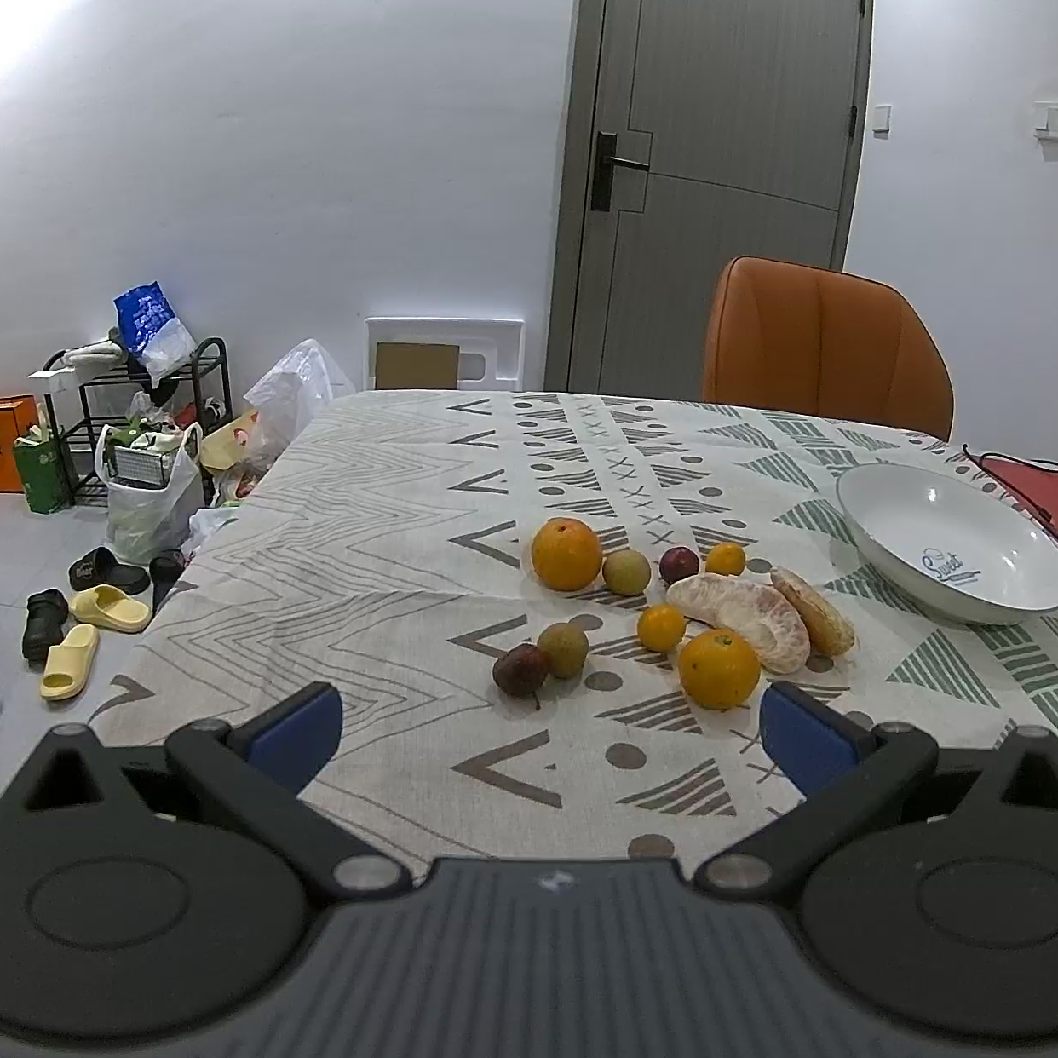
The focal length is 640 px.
If a strip of tape covers one side edge of the picture far enough to hide the dark reddish fruit at <520, 669> but not the yellowish fruit at <720, 669>, which edge is it on: left or right?
=> left
If a scanner bar swept this photo starting at its right side, which would it pass over later, the dark reddish fruit at <520, 669> or the yellowish fruit at <720, 669>?
=> the dark reddish fruit
